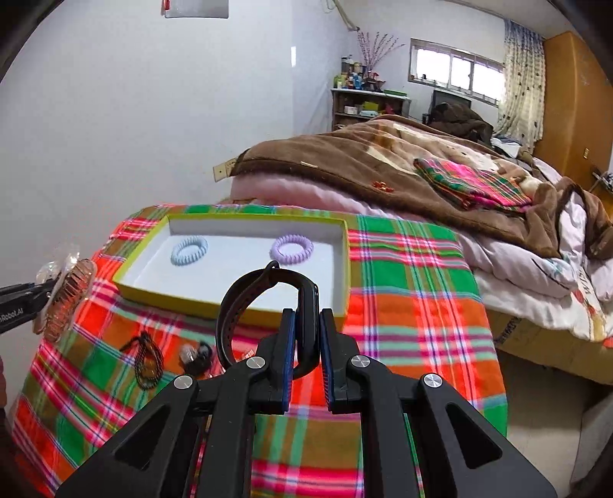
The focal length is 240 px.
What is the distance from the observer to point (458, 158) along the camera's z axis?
30.96 inches

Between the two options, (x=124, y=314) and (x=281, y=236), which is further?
(x=281, y=236)

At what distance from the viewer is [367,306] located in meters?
0.237

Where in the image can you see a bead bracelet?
[147, 360]

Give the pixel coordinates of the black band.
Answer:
(244, 302)

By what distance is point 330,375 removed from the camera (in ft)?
0.249

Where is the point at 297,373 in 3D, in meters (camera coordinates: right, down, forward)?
(-0.004, 0.056, 0.105)

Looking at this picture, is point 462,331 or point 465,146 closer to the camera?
point 462,331

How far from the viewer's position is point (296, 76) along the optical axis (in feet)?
4.519

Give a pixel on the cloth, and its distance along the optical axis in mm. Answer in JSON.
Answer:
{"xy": [401, 287], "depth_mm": 254}

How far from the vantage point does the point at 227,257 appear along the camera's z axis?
0.971 ft

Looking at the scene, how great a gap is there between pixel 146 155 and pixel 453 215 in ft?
3.636

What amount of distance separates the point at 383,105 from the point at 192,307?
7.838 ft

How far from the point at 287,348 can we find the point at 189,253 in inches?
10.43

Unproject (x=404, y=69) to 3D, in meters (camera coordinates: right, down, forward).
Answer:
(1.013, -1.916, 1.674)

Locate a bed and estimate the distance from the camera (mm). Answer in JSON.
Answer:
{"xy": [383, 164], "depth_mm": 607}

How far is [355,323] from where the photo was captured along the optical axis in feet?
0.729

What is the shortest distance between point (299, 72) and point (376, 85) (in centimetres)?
85.0

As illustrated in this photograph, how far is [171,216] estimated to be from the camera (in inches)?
12.89

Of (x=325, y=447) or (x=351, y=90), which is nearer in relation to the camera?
(x=325, y=447)

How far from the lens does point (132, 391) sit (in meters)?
0.155
